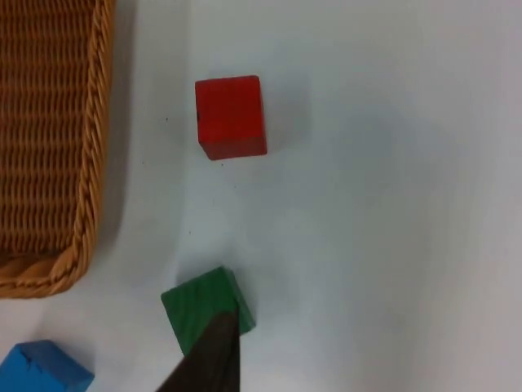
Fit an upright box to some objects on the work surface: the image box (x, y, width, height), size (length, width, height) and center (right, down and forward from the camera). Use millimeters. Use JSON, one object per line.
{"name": "red cube", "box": [195, 76, 73, 84], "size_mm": [51, 49, 51], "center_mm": [-21, -58, 395]}

